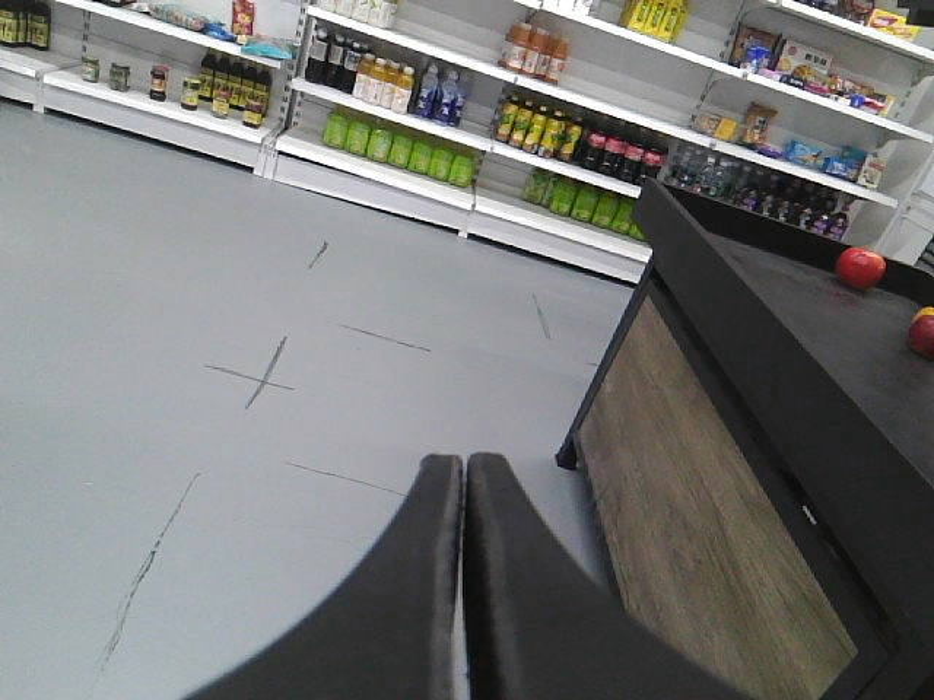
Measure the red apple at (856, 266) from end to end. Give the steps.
Real span: about 7.4 cm
Edge pixels: (840, 258), (880, 278)
Span in the image = sqrt((880 - 840)^2 + (278 - 258)^2) = 45 px
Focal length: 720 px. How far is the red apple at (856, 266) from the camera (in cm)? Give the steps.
Distance = focal length * real span / span in the image = 720 * 7.4 / 45 = 118.4 cm
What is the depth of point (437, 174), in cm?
342.1
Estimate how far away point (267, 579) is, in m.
1.29
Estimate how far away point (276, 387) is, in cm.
181.9
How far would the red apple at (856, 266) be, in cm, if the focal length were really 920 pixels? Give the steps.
Distance = focal length * real span / span in the image = 920 * 7.4 / 45 = 151.3 cm
